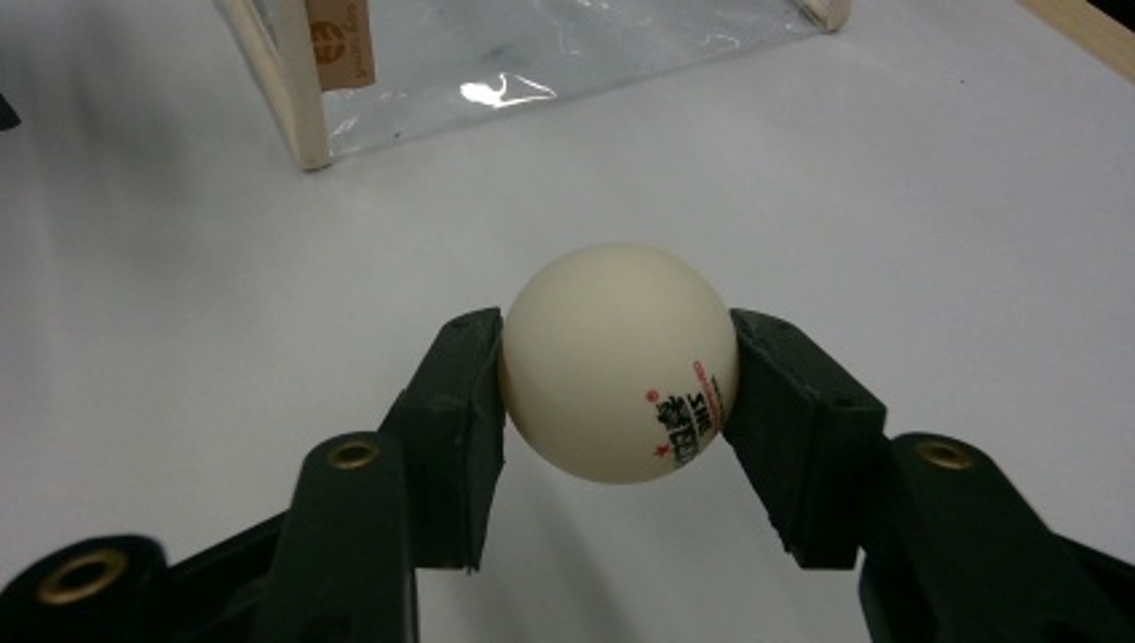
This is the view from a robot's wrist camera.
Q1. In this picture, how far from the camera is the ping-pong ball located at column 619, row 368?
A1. 71 millimeters

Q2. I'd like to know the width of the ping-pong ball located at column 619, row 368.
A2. 33 millimeters

